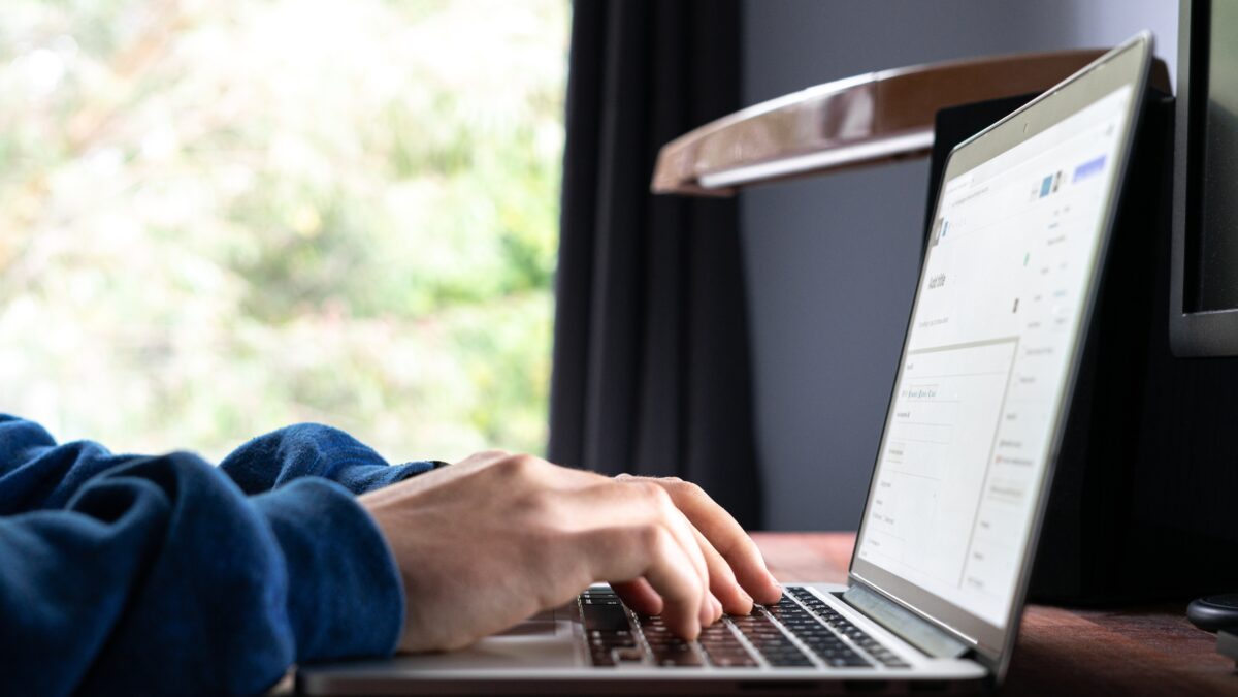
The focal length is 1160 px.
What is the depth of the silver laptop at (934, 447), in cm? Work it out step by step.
Opposite edges: (311, 696), (1150, 33)
Real size ≈ 47.3 cm
Apparent size = √((1150 - 311)² + (696 - 33)²) = 1069 px
Depth = focal length · real size / apparent size = 1160 · 47.3 / 1069 = 51.3 cm
